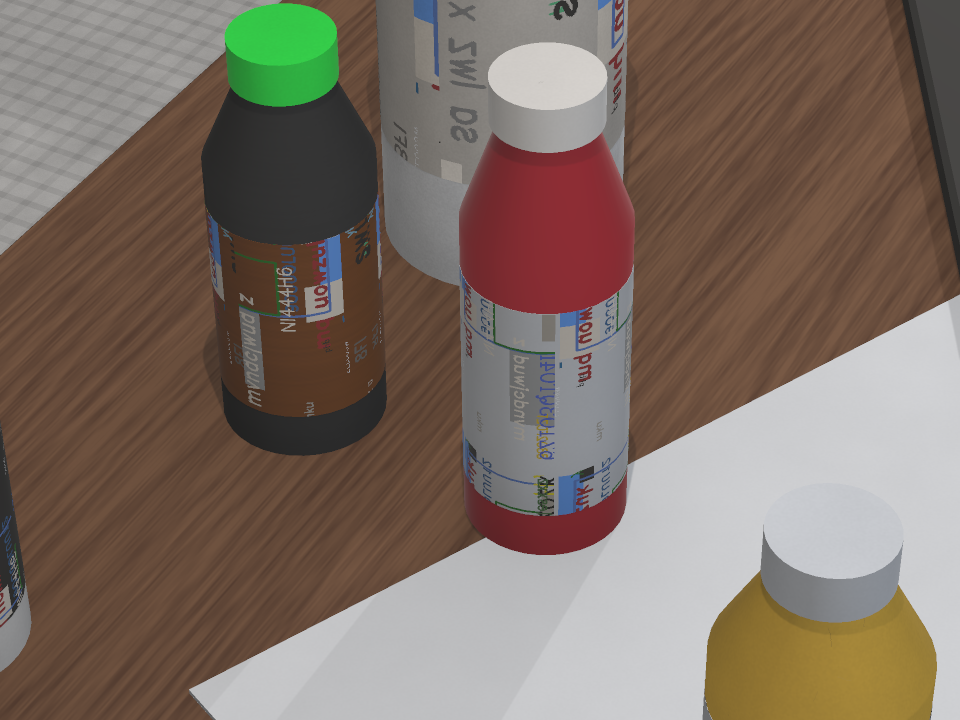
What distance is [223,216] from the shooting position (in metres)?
0.77

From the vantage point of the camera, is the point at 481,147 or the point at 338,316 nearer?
the point at 338,316

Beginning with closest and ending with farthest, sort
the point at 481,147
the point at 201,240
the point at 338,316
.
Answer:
the point at 338,316 < the point at 481,147 < the point at 201,240

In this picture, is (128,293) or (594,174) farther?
(128,293)

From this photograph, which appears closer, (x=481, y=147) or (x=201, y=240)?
(x=481, y=147)

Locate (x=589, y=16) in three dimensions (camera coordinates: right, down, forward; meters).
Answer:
(0.032, -0.100, 0.822)

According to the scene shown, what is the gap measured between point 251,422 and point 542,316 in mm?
124

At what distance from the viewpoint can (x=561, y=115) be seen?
27.49 inches

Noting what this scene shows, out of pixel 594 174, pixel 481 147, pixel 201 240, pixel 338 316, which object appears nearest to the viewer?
pixel 594 174

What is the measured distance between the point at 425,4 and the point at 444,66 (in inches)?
0.80

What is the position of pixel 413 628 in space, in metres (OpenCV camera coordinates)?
(-0.018, 0.072, 0.762)

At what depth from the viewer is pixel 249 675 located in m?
0.75

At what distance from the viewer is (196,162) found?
3.049 feet

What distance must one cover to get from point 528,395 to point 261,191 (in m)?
0.09

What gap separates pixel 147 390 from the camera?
0.84 metres

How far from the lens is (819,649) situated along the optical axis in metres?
0.61

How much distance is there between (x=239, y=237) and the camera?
0.77 m

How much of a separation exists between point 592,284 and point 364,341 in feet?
0.33

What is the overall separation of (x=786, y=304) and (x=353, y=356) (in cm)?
14.7

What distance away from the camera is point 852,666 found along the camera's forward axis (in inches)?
23.99

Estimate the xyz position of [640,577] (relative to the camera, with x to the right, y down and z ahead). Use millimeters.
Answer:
(44, 60, 776)

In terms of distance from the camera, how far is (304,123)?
75.5cm

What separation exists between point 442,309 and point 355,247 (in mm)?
94
